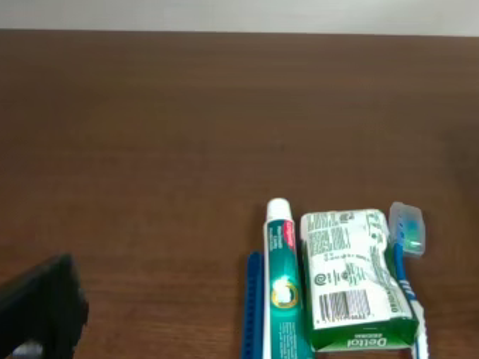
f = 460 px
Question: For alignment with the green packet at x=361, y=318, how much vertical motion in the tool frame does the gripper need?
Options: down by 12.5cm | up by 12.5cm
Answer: down by 12.5cm

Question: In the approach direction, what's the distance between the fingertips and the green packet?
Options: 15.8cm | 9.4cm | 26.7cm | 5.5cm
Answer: 9.4cm

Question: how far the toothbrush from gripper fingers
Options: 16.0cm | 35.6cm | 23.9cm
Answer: 23.9cm

